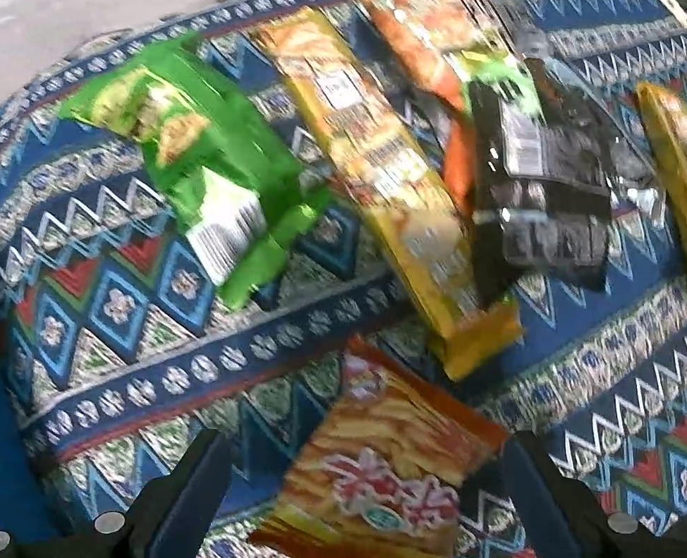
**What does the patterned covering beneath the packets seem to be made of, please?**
Woven or printed fabric.

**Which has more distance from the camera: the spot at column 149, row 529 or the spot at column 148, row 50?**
the spot at column 148, row 50

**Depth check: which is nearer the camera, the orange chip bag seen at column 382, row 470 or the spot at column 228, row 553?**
the orange chip bag seen at column 382, row 470

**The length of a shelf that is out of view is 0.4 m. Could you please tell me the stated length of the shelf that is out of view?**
0.4 m.

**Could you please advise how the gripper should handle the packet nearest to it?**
Please grip it gently by its sides so the contents aren't crushed.

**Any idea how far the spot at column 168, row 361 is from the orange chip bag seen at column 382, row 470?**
around 10.7 cm

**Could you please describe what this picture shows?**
Several colorful snack packets lie on a blue patterned cloth, with the dark tips of a gripper visible at the bottom edge.

